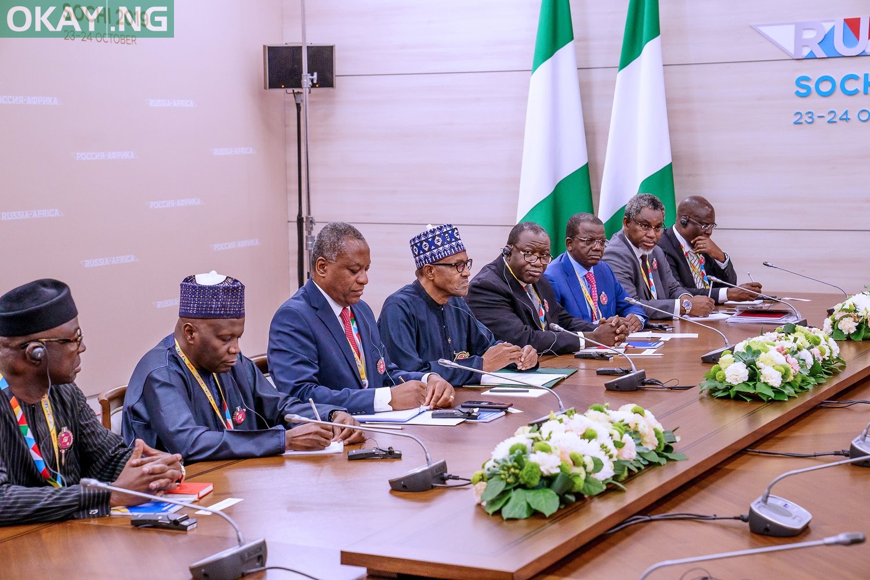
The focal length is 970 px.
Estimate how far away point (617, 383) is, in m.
3.465
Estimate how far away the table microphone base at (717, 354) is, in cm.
394.1
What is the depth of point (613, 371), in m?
3.744
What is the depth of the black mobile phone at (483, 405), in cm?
319.9
